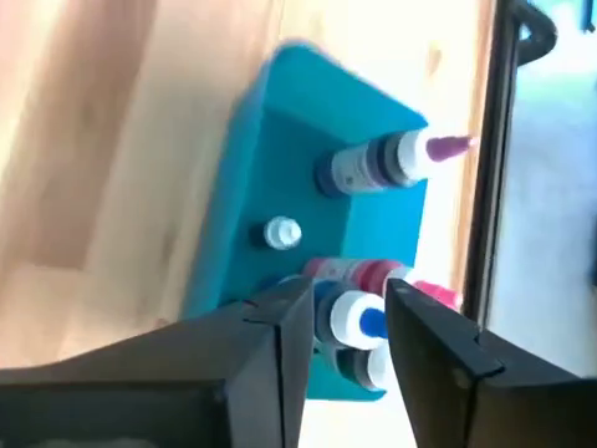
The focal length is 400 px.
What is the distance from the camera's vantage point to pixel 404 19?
35.7 centimetres

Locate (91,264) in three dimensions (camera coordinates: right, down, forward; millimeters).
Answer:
(-111, 22, 221)

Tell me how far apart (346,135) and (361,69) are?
6.5 cm

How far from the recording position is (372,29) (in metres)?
0.34

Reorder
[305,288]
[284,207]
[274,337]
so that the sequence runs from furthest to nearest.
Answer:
[284,207], [305,288], [274,337]

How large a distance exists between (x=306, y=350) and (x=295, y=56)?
0.627 feet

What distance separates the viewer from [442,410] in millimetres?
69

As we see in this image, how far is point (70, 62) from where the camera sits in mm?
221

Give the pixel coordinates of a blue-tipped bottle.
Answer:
(348,319)

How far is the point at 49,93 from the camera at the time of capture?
0.22 m

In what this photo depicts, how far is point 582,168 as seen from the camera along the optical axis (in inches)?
85.64

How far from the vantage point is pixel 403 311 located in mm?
88

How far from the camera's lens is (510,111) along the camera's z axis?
40.6 cm

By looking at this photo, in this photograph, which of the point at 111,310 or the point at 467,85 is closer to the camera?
the point at 111,310

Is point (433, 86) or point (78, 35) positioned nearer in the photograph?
point (78, 35)

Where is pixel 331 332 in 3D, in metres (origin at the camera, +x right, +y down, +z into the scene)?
(0.017, 0.055, 0.203)

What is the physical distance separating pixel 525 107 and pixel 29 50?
2160mm

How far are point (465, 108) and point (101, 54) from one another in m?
0.32
